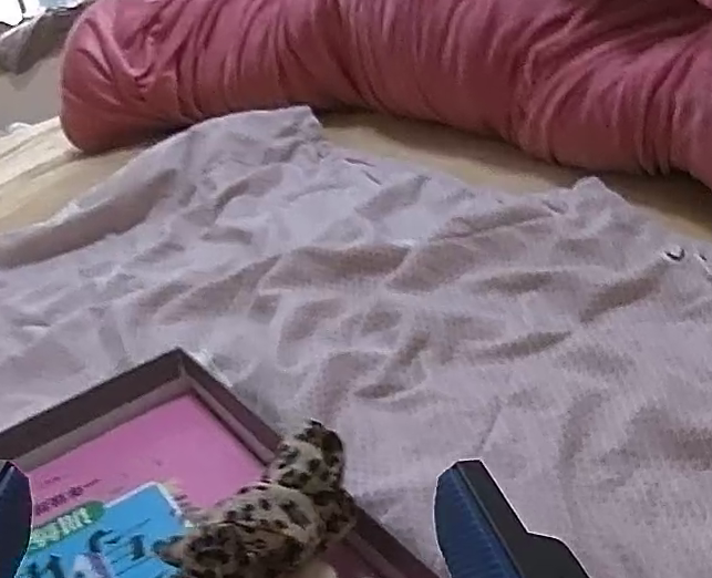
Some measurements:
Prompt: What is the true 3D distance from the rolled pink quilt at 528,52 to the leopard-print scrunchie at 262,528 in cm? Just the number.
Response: 48.0

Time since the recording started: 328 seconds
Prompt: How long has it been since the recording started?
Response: 328 seconds

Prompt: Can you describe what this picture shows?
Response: A wrinkled pale pinkish cloth lies in front of a bulky reddish-pink roll of bedding, with a dark-rimmed tray holding pink and blue items and a spotted fabric piece in the lower left, and gripper jaws at the bottom.

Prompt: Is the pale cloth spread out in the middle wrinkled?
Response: Yes, the pale cloth is covered in wrinkles.

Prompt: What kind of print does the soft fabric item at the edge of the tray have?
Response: Leopard print, with dark spots

